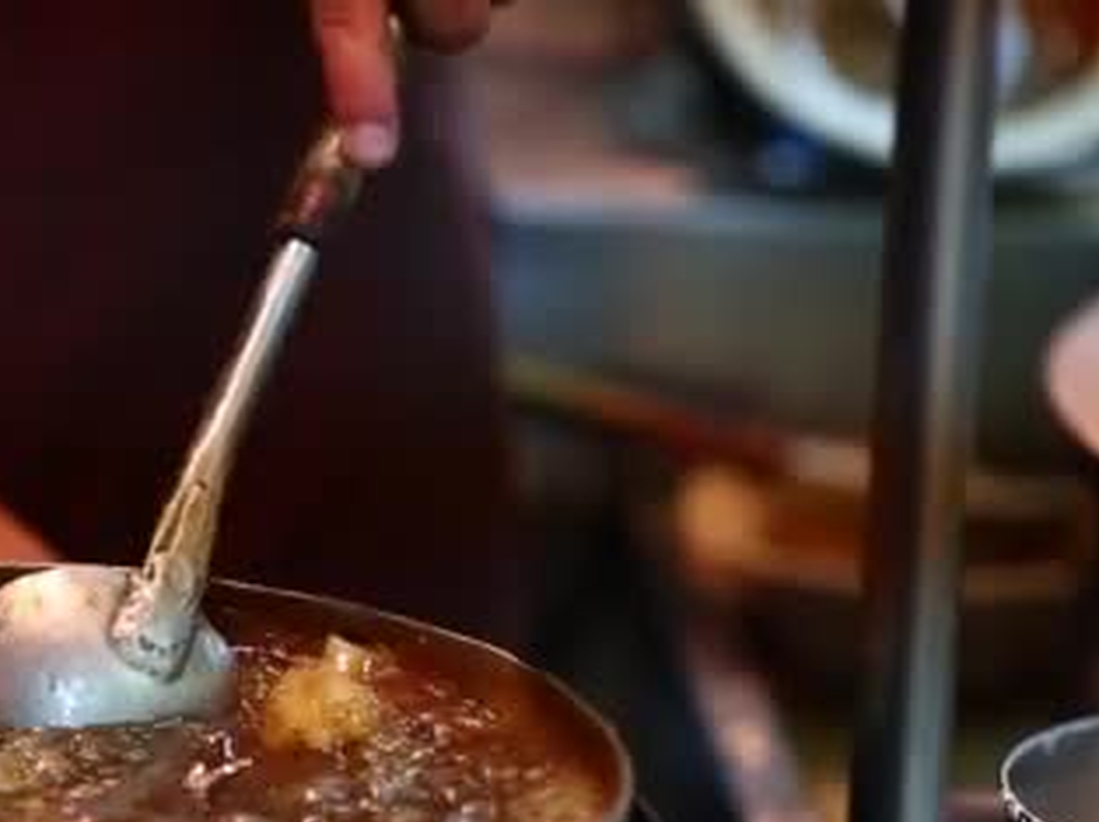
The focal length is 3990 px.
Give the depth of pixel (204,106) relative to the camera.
Roughly 174.9 centimetres from the viewpoint.
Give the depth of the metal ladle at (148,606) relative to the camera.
Roughly 121.5 centimetres from the viewpoint.
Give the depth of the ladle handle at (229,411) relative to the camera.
Roughly 127.2 centimetres from the viewpoint.
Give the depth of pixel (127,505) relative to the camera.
Roughly 178.1 centimetres from the viewpoint.
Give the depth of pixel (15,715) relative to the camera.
Roughly 120.1 centimetres from the viewpoint.
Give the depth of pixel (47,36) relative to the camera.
Roughly 173.7 centimetres from the viewpoint.
